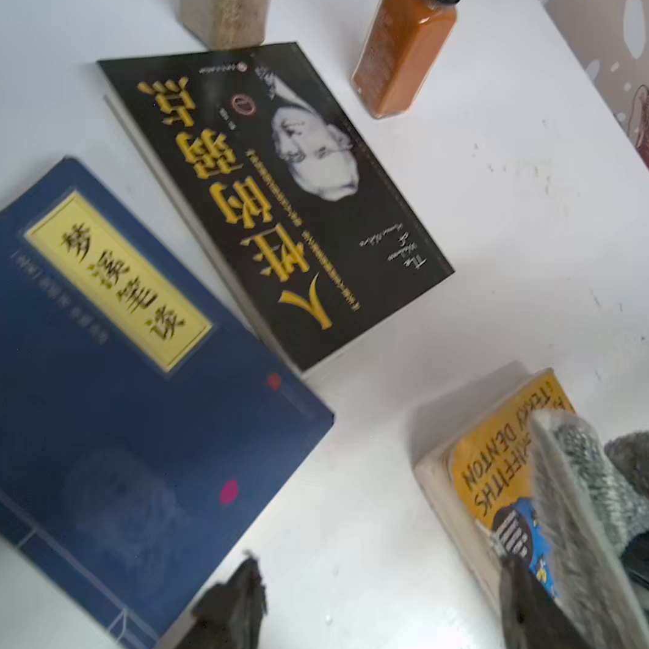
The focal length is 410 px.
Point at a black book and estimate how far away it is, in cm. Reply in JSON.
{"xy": [319, 245], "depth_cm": 27.0}
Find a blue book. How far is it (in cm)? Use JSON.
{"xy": [46, 359], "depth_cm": 19.4}
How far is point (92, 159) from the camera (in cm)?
24.0
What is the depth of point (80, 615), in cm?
18.0
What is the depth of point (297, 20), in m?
0.34
